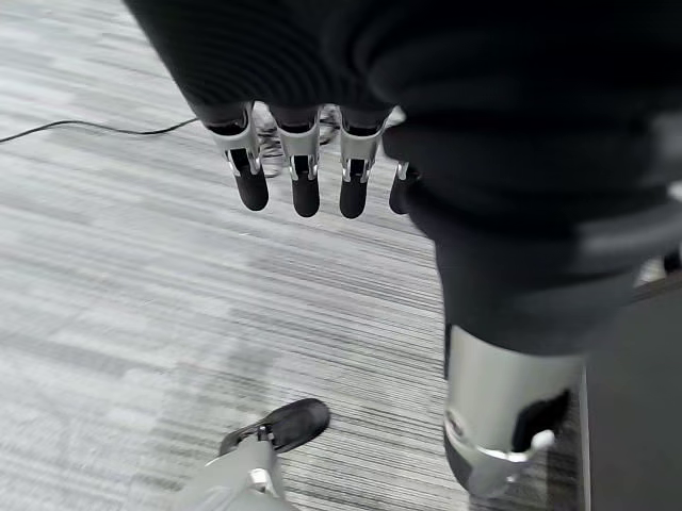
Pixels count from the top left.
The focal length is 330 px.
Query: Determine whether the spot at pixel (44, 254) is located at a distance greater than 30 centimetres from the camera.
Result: yes
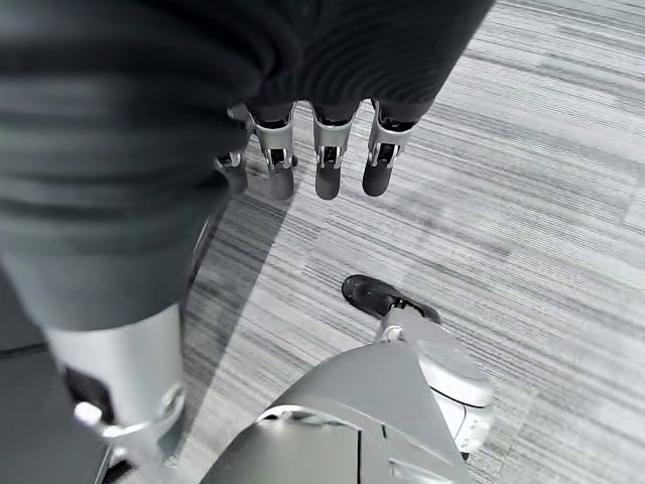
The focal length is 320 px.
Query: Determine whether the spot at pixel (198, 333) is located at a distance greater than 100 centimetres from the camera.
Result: no
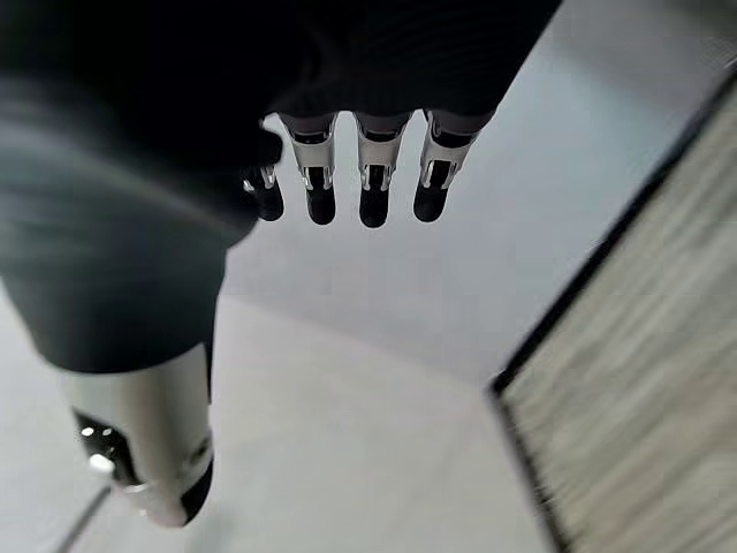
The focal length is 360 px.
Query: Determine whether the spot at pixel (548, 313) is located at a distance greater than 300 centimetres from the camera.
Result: no
